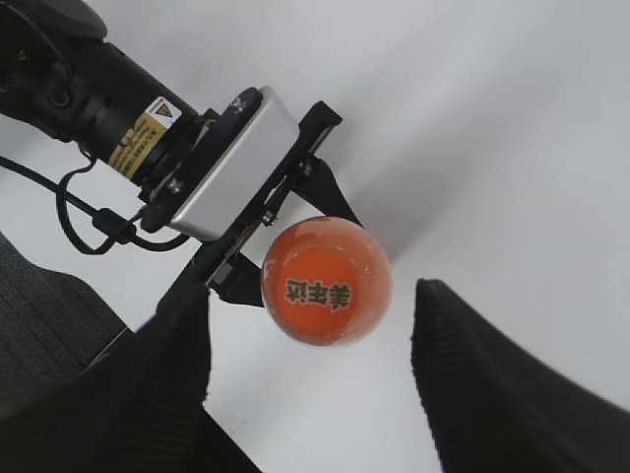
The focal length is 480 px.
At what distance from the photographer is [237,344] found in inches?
15.64

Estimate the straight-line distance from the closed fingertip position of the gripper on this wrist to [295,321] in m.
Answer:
0.040

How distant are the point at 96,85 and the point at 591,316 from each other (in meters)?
0.378

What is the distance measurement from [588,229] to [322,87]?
239 millimetres

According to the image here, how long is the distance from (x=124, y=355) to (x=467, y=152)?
0.351 metres

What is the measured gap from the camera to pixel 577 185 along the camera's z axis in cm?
38.3

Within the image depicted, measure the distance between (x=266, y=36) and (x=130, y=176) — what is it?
20.2 centimetres

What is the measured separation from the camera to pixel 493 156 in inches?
15.32

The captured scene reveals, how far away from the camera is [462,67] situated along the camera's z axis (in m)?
0.394

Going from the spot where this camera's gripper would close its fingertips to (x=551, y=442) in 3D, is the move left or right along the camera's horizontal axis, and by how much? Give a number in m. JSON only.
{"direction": "right", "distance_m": 0.030}

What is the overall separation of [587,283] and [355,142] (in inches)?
8.34

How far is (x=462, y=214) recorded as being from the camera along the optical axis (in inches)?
15.31

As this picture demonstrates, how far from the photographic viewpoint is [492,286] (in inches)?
15.13

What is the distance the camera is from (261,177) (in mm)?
214

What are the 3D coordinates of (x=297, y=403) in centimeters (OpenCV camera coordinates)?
(-1.6, 14.9, 39.2)

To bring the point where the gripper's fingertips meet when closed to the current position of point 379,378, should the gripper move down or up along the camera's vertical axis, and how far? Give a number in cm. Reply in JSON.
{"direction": "down", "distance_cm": 10.3}

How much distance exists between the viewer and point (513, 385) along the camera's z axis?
75mm

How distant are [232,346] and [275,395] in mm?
52

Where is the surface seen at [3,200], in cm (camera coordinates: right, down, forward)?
(-26.9, -1.5, 41.7)

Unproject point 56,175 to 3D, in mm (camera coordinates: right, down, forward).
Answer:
(-223, -36, 416)

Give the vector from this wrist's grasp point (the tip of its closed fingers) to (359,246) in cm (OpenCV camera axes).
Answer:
(1.9, -1.4, 8.1)

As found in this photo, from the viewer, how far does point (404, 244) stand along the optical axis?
15.41 inches
